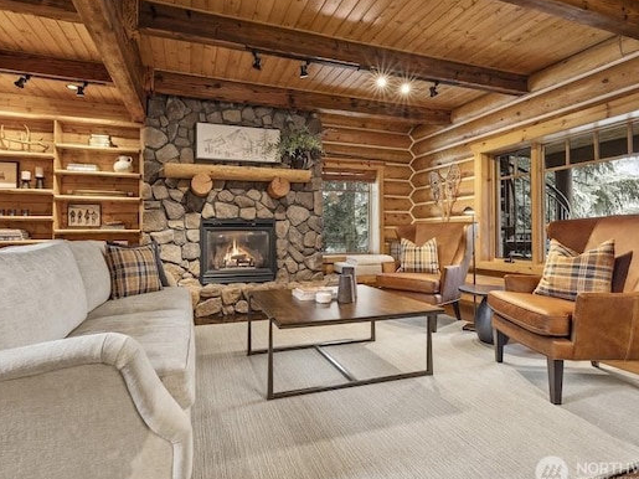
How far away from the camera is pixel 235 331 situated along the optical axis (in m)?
3.45

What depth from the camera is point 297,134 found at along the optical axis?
484cm

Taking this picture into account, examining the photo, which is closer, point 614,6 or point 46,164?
point 614,6

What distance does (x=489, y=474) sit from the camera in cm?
144

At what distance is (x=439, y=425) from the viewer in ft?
5.90

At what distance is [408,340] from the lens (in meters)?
3.17

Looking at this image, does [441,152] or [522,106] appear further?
[441,152]

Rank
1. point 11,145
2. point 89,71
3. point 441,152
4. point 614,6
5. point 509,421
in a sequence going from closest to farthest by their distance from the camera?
point 509,421 → point 614,6 → point 89,71 → point 11,145 → point 441,152

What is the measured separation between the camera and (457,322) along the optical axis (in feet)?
12.6

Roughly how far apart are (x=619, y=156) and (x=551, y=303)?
2.29 m

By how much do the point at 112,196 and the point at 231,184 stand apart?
1.50 m

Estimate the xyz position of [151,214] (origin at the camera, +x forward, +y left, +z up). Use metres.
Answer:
(4.28, 2.06, 0.31)

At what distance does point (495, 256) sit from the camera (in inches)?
193

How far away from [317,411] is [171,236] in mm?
3203

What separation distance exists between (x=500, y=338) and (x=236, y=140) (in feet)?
12.1

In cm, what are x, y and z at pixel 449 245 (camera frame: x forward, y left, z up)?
(412, -146, -7)

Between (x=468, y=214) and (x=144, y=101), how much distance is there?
4251 millimetres

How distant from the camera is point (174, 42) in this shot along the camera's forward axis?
3399 millimetres

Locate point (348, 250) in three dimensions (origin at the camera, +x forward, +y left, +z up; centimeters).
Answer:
(587, -45, -18)

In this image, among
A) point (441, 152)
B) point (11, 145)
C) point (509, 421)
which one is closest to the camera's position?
point (509, 421)

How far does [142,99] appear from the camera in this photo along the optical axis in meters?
3.87

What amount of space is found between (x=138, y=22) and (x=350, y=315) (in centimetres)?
270

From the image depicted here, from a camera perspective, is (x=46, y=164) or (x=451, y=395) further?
(x=46, y=164)
